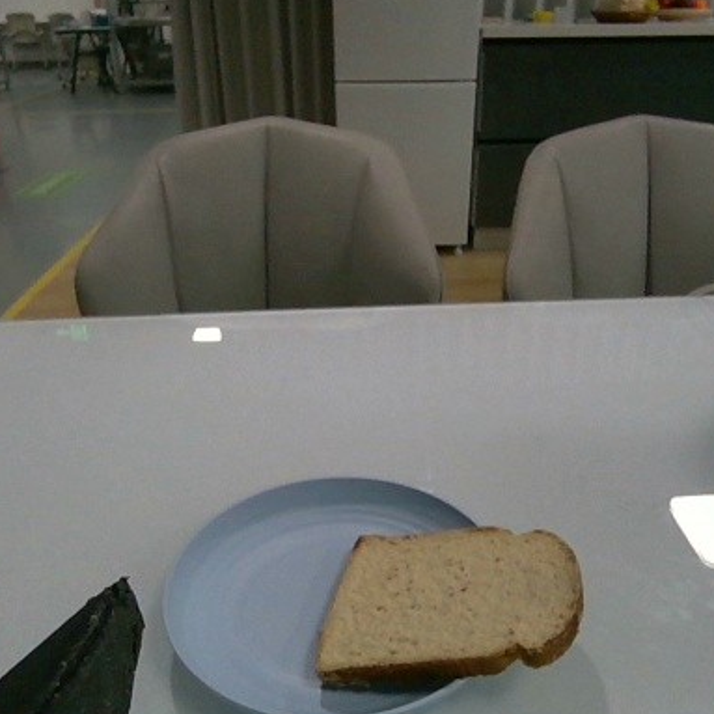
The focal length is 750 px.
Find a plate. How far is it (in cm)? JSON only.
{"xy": [250, 588], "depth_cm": 45.5}
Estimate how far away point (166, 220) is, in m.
1.001
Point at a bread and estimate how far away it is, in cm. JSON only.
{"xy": [450, 603], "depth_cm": 39.8}
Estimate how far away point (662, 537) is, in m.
0.494
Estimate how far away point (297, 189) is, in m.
0.991
